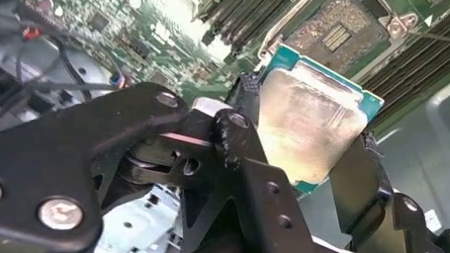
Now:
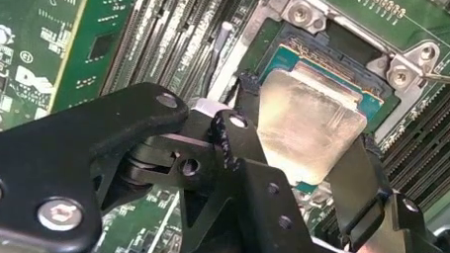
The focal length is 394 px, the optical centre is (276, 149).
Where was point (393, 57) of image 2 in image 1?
[393, 17]
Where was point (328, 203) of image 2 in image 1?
hidden
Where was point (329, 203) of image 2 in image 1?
hidden
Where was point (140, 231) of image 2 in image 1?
hidden
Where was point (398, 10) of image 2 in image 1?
out of view
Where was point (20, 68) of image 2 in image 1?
out of view
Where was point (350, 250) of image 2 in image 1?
on the gripper
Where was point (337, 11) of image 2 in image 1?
out of view
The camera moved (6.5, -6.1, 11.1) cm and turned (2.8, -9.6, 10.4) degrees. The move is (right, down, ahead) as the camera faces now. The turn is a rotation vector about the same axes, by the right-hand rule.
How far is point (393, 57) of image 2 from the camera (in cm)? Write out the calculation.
Same point in image 1: (393, 17)
Lens distortion: small
Corrected for the turn = (393, 17) rotated by (-2.8, 9.6, -10.4) degrees = (440, 5)
Disparity in y = 5 − 57 = -52 px
Pixels from centre = 5 − 149 = -144 px
Depth = (focal length × move down − pixels from centre × move ahead) / disparity = (394 × (-6.1) − (-144) × 11.1) / (-52) = (-2403.4 − (-1598.4)) / (-52) = -805 / (-52) = 15.5 cm
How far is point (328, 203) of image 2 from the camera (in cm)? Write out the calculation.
Same point in image 1: hidden, so can't triangulate
Estimated depth ≈ 19.6 cm
